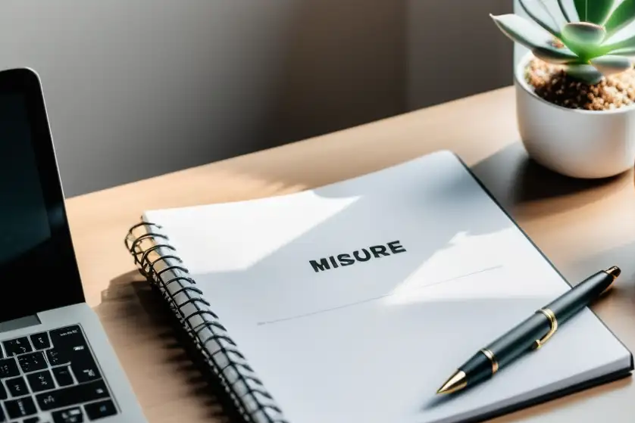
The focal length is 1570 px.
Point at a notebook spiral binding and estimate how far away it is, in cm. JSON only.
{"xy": [211, 335], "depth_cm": 88.0}
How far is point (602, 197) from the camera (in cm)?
102.1
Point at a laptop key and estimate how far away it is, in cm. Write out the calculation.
Position in the image: (73, 395)
Edge pixels: (38, 402), (107, 388)
Span in the image = √((107 - 38)² + (402 - 388)²) = 70 px
True span ≈ 3.8 cm
Distance from the camera = focal length · true span / span in the image = 1570 · 3.8 / 70 = 85.2 cm
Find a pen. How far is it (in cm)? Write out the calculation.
Position in the image: (528, 333)
Edge pixels: (440, 393), (618, 269)
Span in the image = √((618 - 440)² + (393 - 269)²) = 217 px
True span ≈ 12.2 cm
Distance from the camera = focal length · true span / span in the image = 1570 · 12.2 / 217 = 88.3 cm
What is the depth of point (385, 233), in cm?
97.3
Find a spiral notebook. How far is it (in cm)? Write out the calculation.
Position in the image: (367, 307)
Edge pixels: (142, 272), (627, 349)
Span in the image = √((627 - 142)² + (349 - 272)²) = 491 px
True span ≈ 28.6 cm
Distance from the camera = focal length · true span / span in the image = 1570 · 28.6 / 491 = 91.5 cm
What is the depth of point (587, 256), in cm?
96.7
